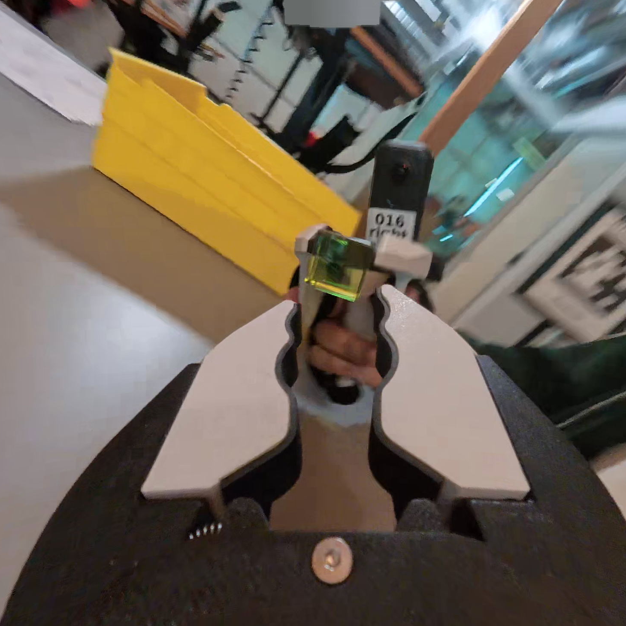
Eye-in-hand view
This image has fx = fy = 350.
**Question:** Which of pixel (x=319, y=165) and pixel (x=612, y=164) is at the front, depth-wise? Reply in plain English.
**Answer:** Pretty sure it's pixel (x=319, y=165).

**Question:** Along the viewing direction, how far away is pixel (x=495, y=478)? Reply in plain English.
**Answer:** Looks like 0.06 m.

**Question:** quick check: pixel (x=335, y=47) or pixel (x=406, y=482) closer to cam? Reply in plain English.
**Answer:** The nearer one is pixel (x=406, y=482).

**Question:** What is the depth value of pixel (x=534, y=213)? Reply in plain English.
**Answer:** It's about 3.22 m away.

